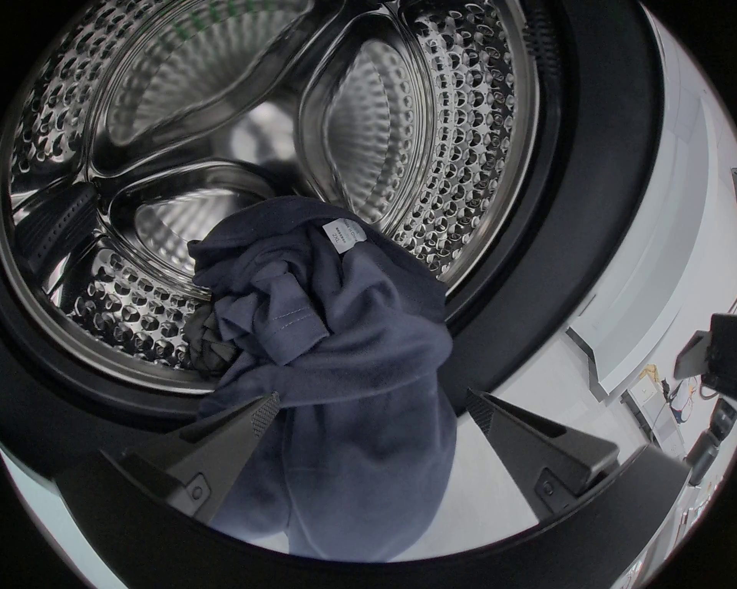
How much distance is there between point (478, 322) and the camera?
126 millimetres

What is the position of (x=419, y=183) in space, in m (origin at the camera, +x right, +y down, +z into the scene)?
(0.087, -0.185, 0.304)

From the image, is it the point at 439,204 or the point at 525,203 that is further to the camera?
the point at 439,204

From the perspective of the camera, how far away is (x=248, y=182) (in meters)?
0.204

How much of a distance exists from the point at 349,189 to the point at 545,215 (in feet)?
0.860

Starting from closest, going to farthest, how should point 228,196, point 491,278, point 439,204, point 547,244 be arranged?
point 547,244, point 491,278, point 228,196, point 439,204

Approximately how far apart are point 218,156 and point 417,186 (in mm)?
293

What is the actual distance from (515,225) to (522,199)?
1.8 centimetres

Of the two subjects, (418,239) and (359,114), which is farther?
(418,239)

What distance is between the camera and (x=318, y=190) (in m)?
0.252

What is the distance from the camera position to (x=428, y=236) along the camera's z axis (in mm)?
300

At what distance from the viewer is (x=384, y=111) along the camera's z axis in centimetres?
22.4

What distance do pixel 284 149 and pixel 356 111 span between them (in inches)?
4.40

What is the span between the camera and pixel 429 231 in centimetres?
29.8

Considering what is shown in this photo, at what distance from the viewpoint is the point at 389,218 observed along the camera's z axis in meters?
0.338

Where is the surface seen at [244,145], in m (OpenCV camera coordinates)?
(-0.140, -0.169, 0.170)

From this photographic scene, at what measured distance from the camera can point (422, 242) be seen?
0.307m
